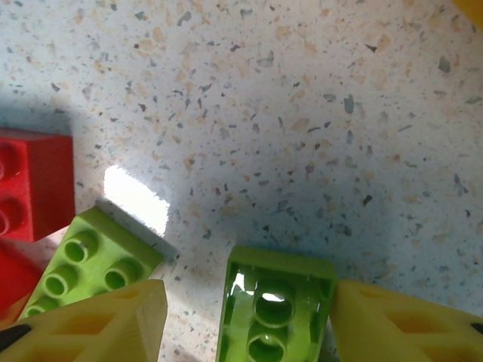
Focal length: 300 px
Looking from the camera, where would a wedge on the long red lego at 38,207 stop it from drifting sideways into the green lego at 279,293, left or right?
right
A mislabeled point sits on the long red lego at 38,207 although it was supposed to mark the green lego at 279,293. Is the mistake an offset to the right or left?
left
